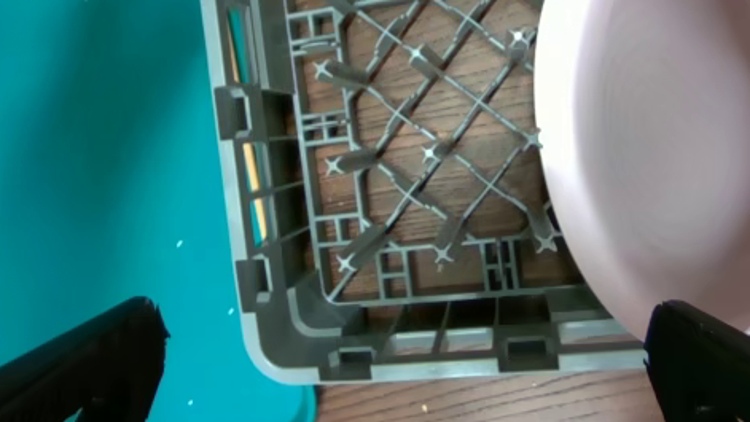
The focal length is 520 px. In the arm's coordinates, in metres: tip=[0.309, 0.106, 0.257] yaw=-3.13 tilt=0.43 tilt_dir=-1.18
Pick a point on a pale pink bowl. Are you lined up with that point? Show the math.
Pale pink bowl: pixel (687, 121)
Going straight down, the gripper lands at: (470, 179)
Offset right in the picture ≈ 0.094 m
Offset up in the picture ≈ 0.040 m
Picture right, in the arm's axes = (cos(yaw), sin(yaw)) = (cos(-3.13), sin(-3.13)) = (-1.000, -0.012)
Picture up, in the arm's axes = (-sin(yaw), cos(yaw)) = (0.012, -1.000)
Move = offset right × picture right + offset up × picture up = 0.094 × (-1.000, -0.012) + 0.040 × (0.012, -1.000) = (-0.094, -0.041) m
Target = tip + move = (0.309, 0.106) + (-0.094, -0.041) = (0.215, 0.065) m
Length of the move = √((-0.094)² + (-0.041)²) = 0.103 m
Lined up (within 0.02 m)? 0.103 ≥ 0.02, so no
